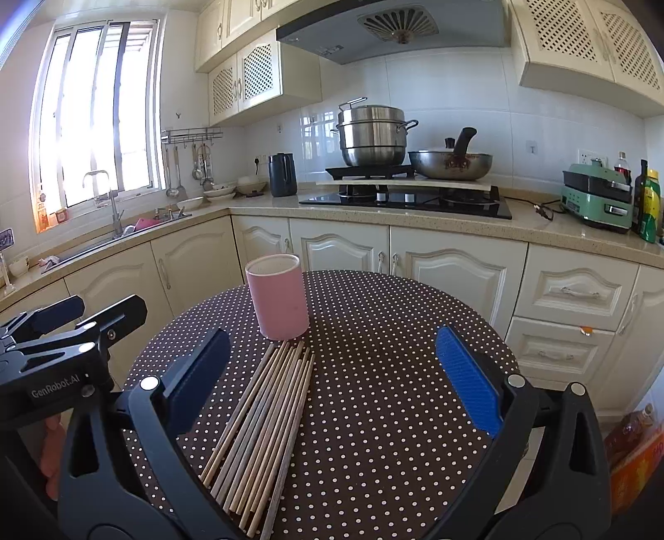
**Question:** What is the depth value of the round dotted table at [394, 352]? [inches]
**Answer:** 12.7 in.

**Question:** Quick check: the pink cup wider than 1.5 in?
**Answer:** Yep.

**Question:** real length of the pink cup? [inches]
**Answer:** 5.3 in.

